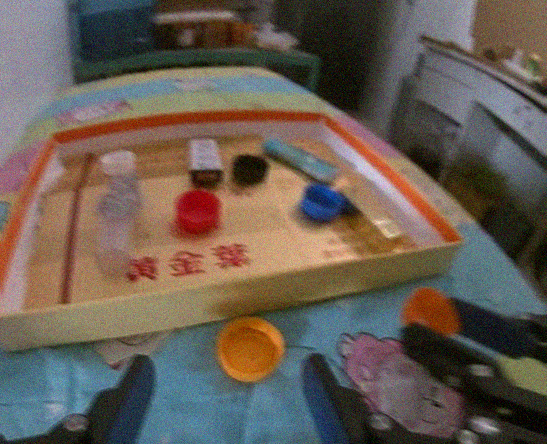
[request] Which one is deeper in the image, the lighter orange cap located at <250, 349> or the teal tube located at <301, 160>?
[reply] It would be the teal tube.
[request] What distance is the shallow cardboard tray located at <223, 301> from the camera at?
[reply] 14.2 cm or so.
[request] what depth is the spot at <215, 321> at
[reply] I'd say 15.2 cm.
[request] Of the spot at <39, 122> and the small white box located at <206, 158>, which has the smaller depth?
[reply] Closer: the small white box located at <206, 158>
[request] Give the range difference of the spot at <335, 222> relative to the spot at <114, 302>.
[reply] By about 12.0 cm.
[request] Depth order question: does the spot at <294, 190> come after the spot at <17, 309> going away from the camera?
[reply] Yes
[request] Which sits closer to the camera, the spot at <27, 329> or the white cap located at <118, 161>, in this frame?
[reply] The spot at <27, 329> is in front.
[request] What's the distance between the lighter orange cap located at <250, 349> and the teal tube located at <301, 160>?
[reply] About 18.8 cm apart.
